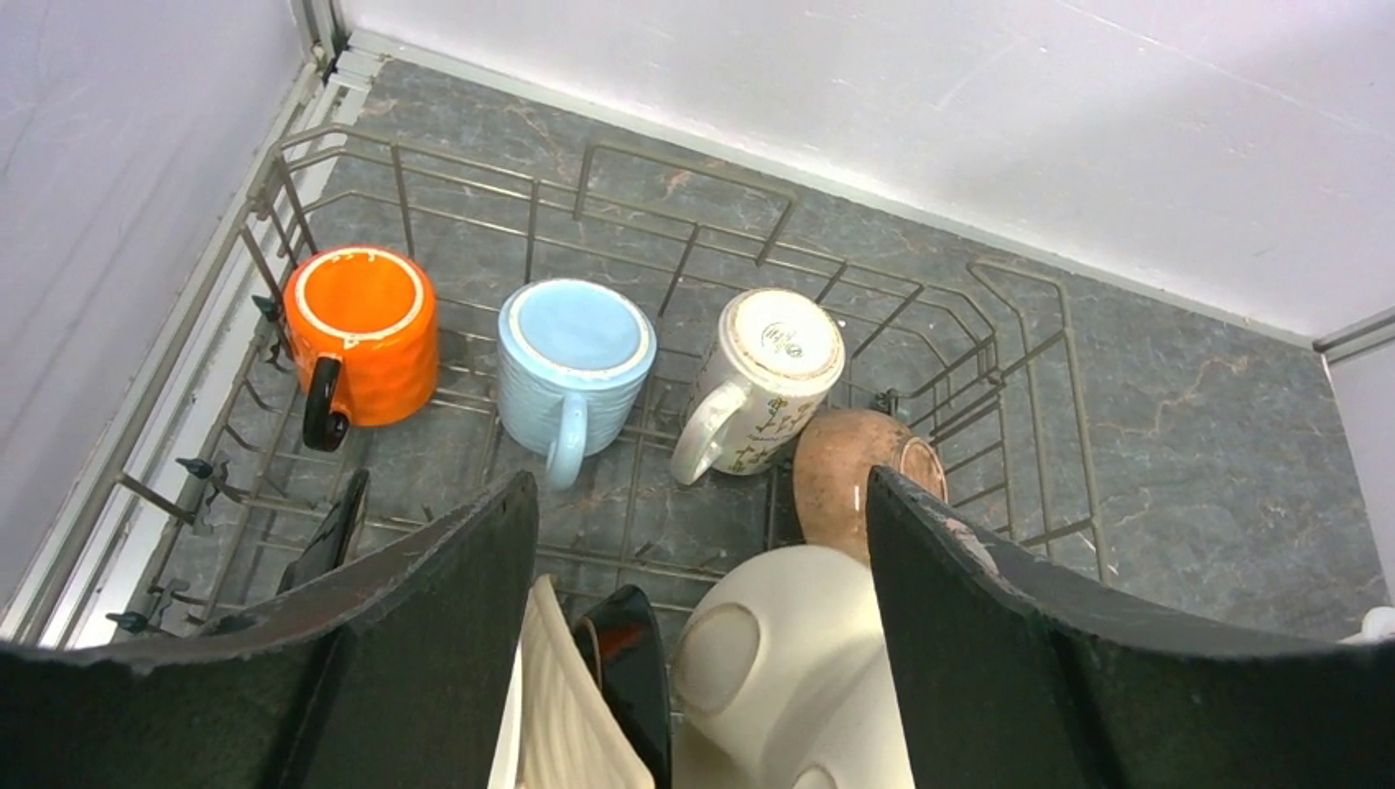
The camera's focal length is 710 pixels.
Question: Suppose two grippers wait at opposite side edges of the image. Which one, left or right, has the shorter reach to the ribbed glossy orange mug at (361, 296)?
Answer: left

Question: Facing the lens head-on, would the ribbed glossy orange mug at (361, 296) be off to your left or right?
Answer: right

